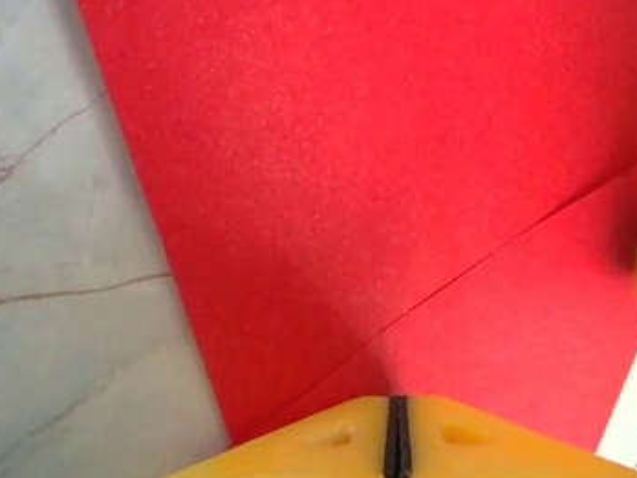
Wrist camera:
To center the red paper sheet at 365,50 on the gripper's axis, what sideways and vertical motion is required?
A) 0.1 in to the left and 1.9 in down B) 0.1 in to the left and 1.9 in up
B
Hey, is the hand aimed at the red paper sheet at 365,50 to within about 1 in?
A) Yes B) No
B
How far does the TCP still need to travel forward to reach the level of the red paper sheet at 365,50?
0.4 in
